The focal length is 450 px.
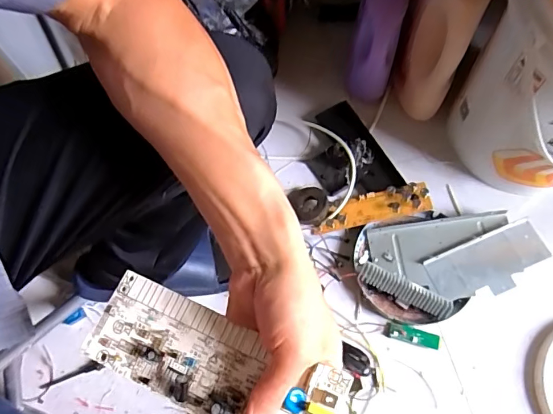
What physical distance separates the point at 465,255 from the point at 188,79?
593 mm

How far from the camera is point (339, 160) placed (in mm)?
827

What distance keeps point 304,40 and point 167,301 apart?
27.51 inches

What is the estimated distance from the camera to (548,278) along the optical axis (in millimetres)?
733

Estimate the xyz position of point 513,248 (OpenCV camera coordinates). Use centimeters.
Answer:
(38.9, 6.9, 74.0)

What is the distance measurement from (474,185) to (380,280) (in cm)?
26.6

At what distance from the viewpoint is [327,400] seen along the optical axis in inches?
12.01

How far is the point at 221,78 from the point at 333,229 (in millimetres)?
491

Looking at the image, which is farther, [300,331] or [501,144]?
[501,144]

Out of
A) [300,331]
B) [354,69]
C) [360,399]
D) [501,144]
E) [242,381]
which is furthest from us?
[354,69]

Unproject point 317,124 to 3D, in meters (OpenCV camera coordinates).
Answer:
(0.076, -0.153, 0.837)

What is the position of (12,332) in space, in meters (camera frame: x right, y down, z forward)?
(-0.246, 0.117, 0.420)

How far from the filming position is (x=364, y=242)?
0.79m

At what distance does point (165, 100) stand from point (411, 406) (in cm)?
61.3

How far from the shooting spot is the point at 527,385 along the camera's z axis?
2.304ft

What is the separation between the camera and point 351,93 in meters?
0.89

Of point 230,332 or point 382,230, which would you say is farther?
point 382,230

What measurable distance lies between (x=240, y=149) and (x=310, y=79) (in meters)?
0.62

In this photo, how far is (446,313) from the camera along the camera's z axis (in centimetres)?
71.5

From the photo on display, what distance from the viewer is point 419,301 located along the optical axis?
727mm

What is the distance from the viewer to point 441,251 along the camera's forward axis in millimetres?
755

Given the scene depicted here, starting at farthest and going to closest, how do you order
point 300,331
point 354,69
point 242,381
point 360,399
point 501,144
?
point 354,69 > point 501,144 > point 360,399 > point 242,381 > point 300,331

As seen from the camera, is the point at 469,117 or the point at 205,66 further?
the point at 469,117
